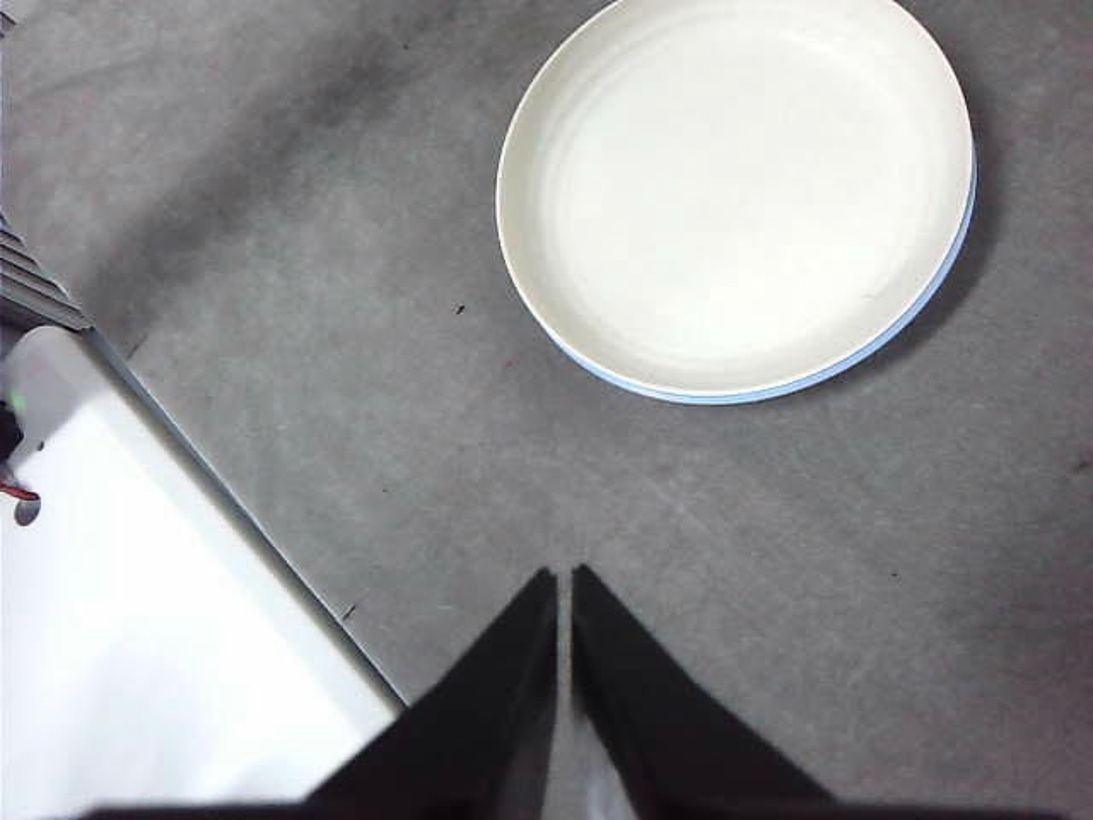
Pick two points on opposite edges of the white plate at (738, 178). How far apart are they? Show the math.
Physical size ≈ 20.1 cm
Edges: (497, 201), (970, 201)
Size in pixels = 970 − 497 = 473 px
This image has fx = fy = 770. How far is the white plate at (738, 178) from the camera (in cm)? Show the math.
Distance from the camera = focal length × physical size / size in pixels = 770 × 20.1 / 473 = 32.7 cm
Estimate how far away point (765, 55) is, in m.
0.369
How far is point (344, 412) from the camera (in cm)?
39.8
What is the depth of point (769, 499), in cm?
31.8
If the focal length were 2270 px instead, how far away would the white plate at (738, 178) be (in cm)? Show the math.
Distance from the camera = focal length × physical size / size in pixels = 2270 × 20.1 / 473 = 96.5 cm
